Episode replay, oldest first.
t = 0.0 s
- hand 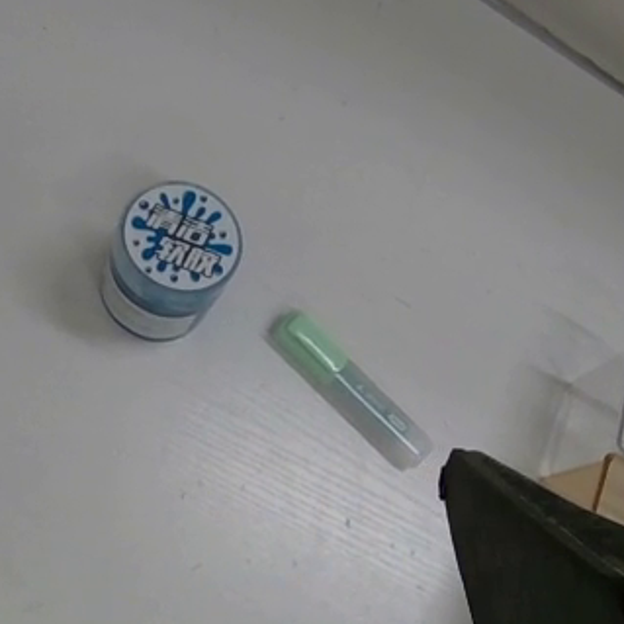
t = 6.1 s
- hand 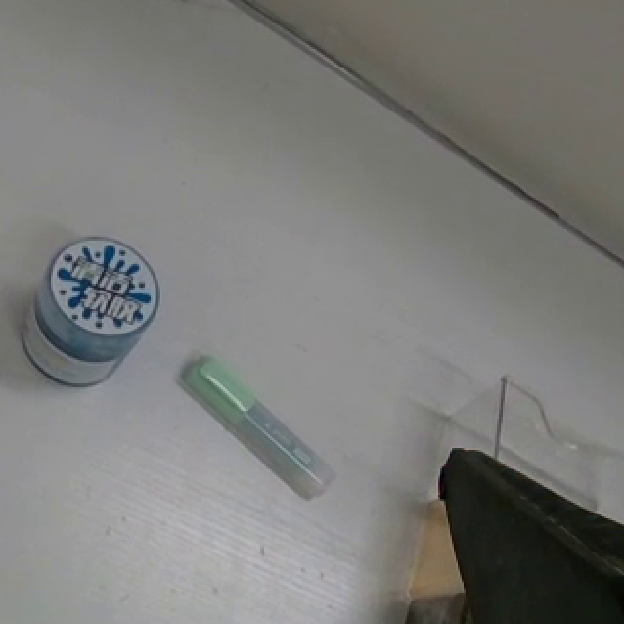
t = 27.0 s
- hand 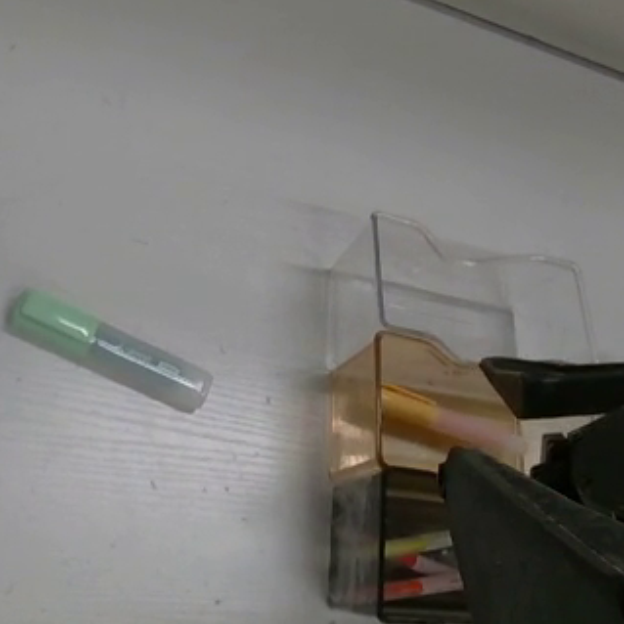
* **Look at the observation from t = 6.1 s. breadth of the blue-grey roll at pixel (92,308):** 0.060 m
